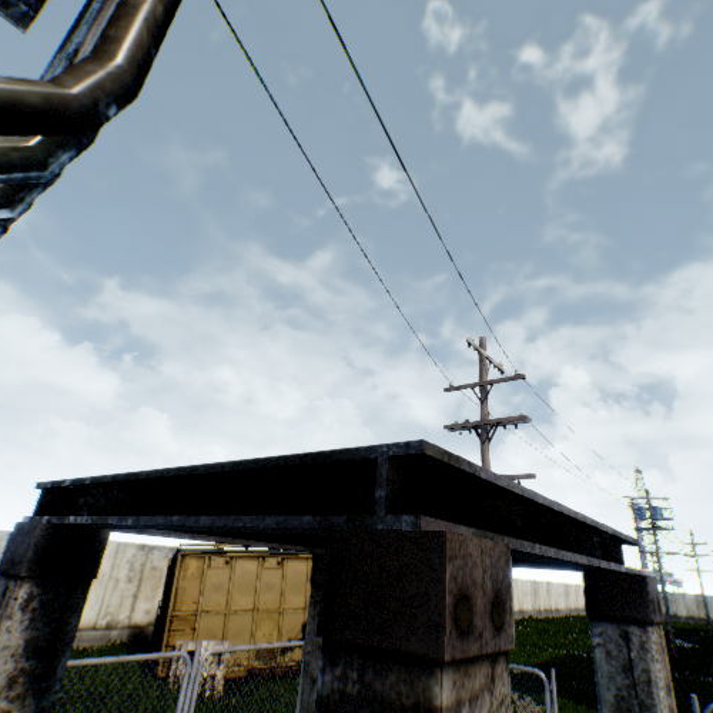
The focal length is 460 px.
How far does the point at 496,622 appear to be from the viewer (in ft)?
3.31

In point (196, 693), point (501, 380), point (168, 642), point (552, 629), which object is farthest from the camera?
point (552, 629)

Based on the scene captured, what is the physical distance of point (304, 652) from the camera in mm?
3573

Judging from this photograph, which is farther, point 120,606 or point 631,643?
point 120,606

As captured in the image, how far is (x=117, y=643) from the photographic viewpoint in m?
16.6

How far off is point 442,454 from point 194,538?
2279 mm

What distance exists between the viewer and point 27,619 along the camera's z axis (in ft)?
6.98

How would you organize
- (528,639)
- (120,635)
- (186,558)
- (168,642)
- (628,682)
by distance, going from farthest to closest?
(528,639) → (120,635) → (186,558) → (168,642) → (628,682)

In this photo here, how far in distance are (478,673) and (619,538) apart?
6.22 feet

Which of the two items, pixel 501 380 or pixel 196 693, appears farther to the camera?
pixel 501 380

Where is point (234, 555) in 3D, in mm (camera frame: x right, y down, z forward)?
(-3926, 6512, 15287)

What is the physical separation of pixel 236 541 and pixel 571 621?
54646 mm

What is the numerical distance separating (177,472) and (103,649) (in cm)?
1876

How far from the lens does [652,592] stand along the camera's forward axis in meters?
2.41

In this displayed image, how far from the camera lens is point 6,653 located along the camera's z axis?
2.05m

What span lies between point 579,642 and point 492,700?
113 feet

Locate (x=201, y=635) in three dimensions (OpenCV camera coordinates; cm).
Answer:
(-459, 837, 1411)

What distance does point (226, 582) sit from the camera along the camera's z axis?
14938 mm

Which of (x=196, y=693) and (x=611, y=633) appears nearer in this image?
(x=611, y=633)

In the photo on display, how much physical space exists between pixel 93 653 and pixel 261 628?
247 inches

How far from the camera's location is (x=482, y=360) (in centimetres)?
1239

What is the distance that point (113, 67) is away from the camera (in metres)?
0.91

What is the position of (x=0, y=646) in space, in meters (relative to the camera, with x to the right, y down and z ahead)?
(-1.50, 1.23, 2.04)
